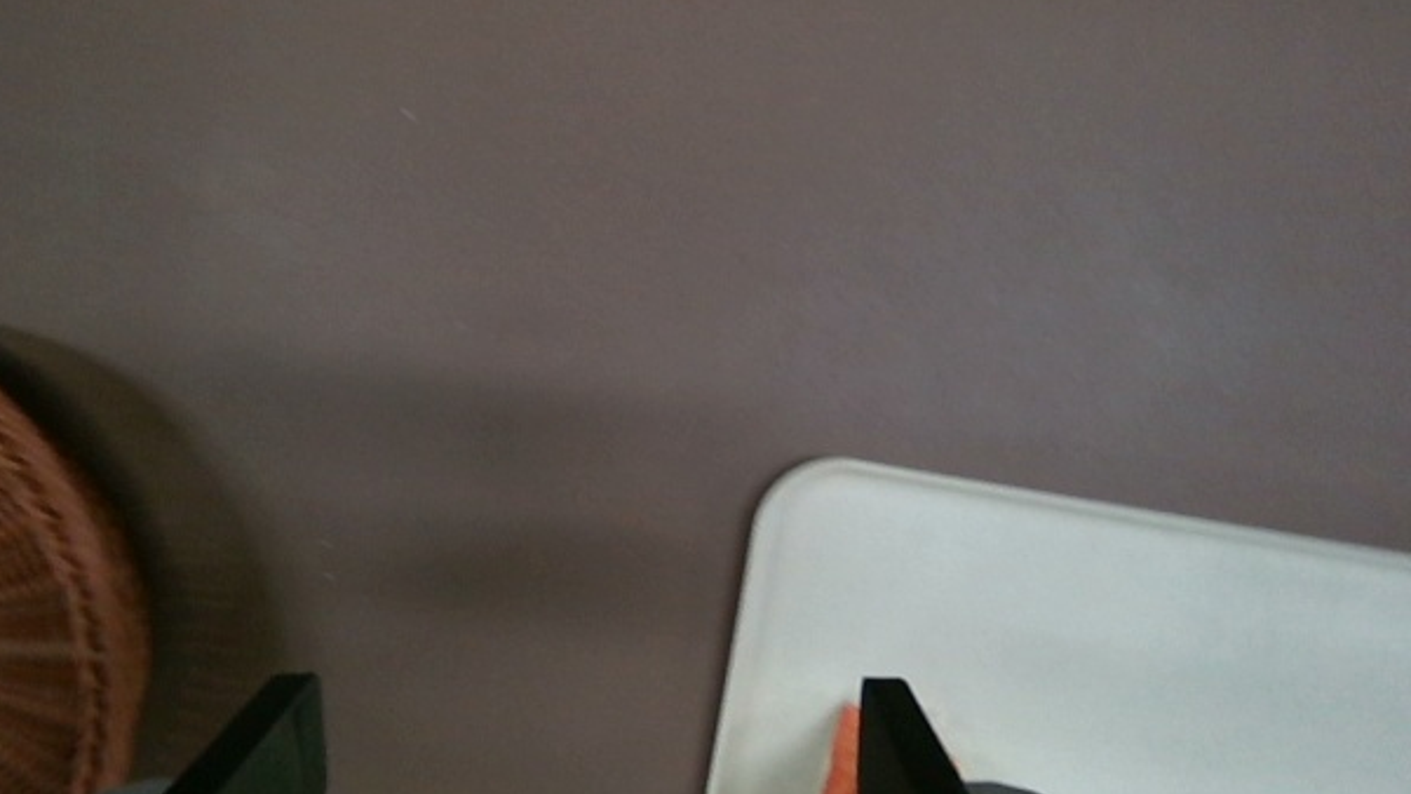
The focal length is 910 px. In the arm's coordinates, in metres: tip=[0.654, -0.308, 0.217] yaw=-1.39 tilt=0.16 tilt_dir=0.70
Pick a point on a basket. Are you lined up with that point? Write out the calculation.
Basket: at (26, 595)
Where the gripper would land: (676, 511)
Gap right in the picture ≈ -0.271 m
Gap up in the picture ≈ -0.032 m
Picture right, in the arm's axes = (cos(yaw), sin(yaw)) = (cos(-1.39), sin(-1.39)) = (0.180, -0.984)
Picture up, in the arm's axes = (-sin(yaw), cos(yaw)) = (0.984, 0.180)
Move = gap right × picture right + gap up × picture up = -0.271 × (0.180, -0.984) + (-0.032) × (0.984, 0.180) = (-0.080, 0.261) m
New position = tip + move = (0.654, -0.308) + (-0.080, 0.261) = (0.574, -0.047) m
Distance to move = √((-0.080)² + 0.261²) = 0.273 m
Lined up (within 0.02 m)? 0.273 ≥ 0.02, so no
